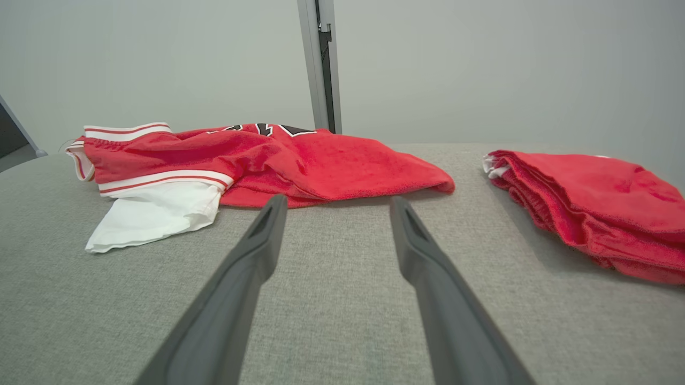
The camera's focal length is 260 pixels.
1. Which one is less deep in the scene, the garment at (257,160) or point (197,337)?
point (197,337)
